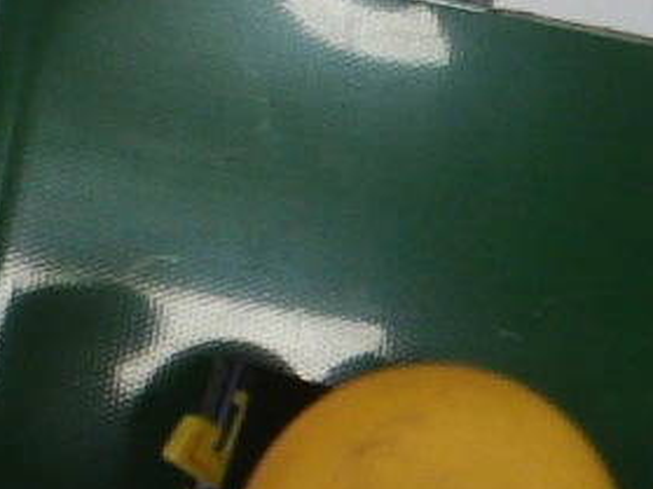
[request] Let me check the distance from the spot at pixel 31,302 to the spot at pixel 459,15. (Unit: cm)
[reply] about 8.3 cm
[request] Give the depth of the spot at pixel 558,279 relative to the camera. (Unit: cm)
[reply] about 18.9 cm
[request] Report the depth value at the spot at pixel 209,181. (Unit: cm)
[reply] about 17.8 cm
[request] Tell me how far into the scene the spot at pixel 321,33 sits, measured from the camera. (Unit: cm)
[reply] about 18.4 cm
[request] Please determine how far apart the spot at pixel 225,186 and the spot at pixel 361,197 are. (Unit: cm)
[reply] about 2.2 cm
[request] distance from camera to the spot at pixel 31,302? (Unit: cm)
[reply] about 17.1 cm
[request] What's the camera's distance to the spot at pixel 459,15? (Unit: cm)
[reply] about 18.9 cm
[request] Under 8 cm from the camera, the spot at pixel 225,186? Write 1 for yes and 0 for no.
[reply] 0
